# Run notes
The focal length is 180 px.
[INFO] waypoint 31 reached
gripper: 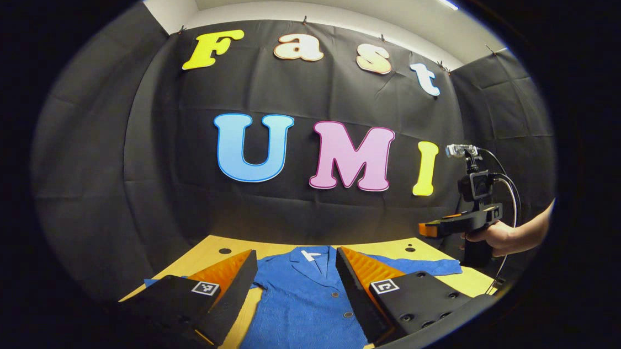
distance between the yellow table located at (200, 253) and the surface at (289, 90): 0.806 meters
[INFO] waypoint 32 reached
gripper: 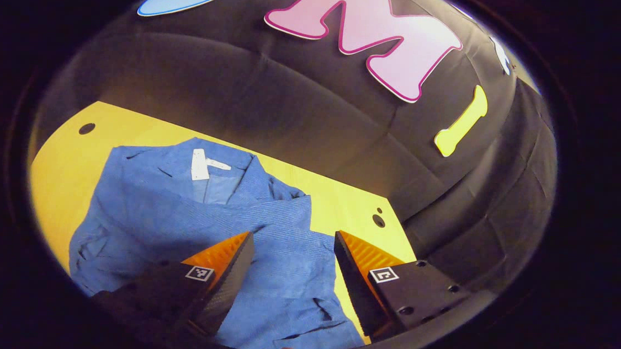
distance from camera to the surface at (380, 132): 0.360 meters
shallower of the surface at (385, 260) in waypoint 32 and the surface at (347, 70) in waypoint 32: the surface at (385, 260) in waypoint 32
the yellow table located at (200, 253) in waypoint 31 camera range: 0.501 meters
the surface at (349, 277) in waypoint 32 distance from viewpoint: 0.092 meters
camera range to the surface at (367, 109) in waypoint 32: 0.313 meters
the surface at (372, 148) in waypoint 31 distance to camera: 0.681 meters
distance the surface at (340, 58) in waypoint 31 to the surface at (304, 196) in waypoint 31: 0.715 meters
